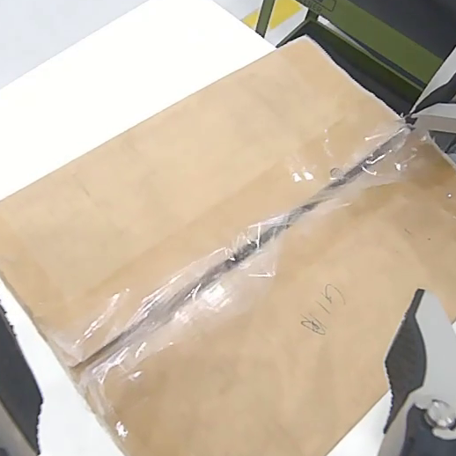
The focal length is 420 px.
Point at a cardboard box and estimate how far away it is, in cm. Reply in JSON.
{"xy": [221, 273], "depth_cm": 26.4}
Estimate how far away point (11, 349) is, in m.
0.104
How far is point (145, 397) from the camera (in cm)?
22.9
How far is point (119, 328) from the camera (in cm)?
24.2
